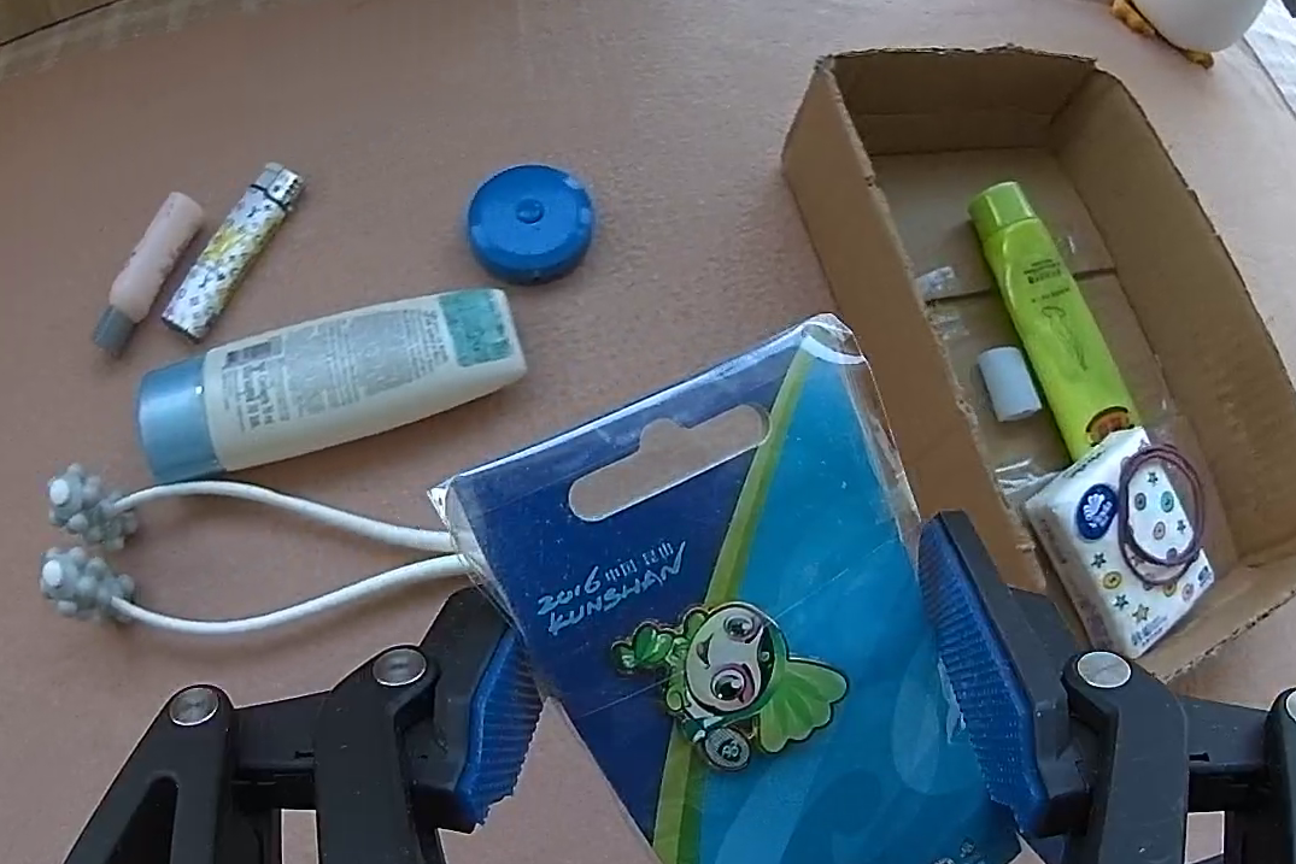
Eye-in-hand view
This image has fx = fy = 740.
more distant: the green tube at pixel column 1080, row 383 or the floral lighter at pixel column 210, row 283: the green tube
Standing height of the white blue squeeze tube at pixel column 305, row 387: 3 cm
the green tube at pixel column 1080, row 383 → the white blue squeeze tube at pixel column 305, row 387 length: 30 cm
